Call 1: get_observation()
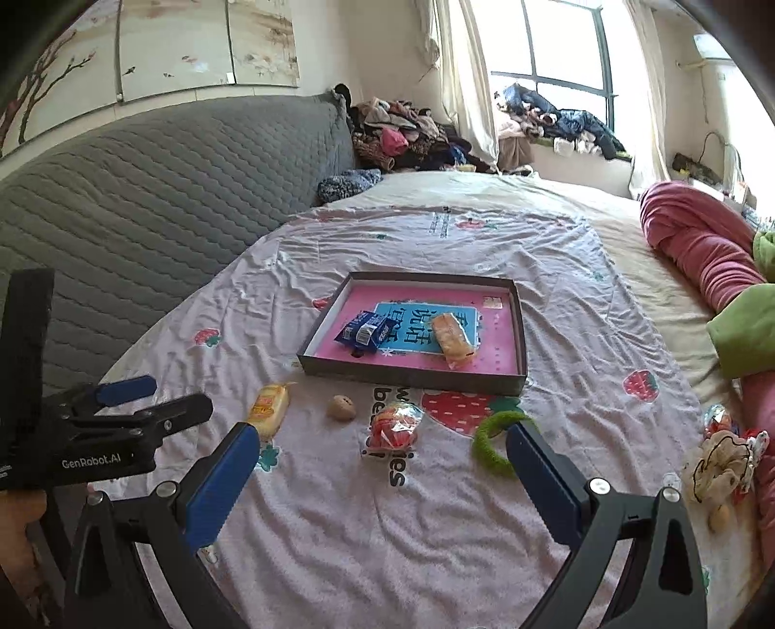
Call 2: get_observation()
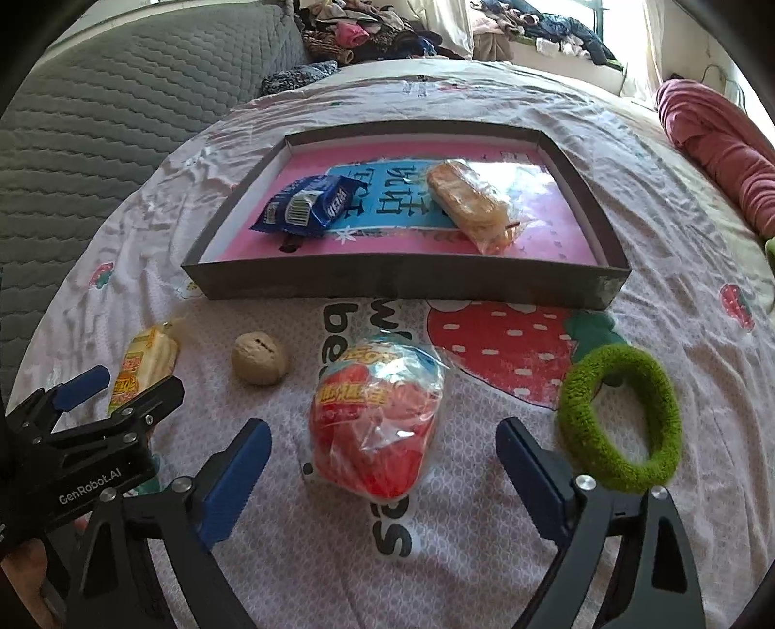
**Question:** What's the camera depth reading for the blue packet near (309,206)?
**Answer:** Approximately 197 mm

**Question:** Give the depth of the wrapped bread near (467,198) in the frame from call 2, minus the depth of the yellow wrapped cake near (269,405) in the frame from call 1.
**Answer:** -169 mm

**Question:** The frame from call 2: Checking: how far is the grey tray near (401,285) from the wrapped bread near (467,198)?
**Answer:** Approximately 77 mm

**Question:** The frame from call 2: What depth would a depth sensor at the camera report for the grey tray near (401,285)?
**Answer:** Approximately 173 mm

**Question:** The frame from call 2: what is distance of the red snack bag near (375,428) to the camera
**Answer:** Approximately 90 mm

